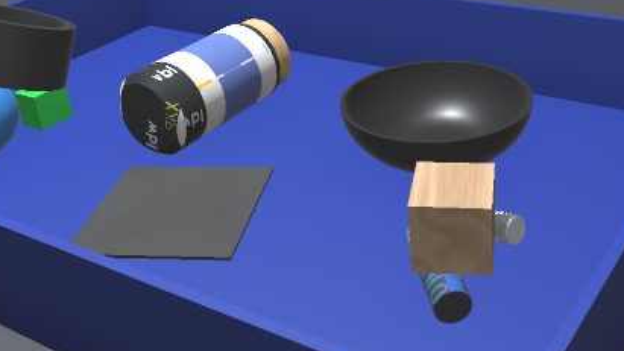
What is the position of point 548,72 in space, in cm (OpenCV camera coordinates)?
(18.8, -8.2, 65.5)

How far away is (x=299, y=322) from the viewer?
459mm

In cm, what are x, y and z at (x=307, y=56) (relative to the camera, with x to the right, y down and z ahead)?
(-0.4, -11.2, 79.0)

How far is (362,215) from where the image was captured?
544 mm

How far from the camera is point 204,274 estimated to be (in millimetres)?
507

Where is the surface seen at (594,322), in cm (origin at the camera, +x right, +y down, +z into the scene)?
(11.6, 6.0, 34.5)

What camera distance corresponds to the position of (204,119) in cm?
62.8

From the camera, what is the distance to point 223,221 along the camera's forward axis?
0.551 meters

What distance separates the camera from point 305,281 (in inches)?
19.27

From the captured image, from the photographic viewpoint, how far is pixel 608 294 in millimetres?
355

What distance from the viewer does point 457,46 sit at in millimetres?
694

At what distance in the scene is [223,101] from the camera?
2.101 feet
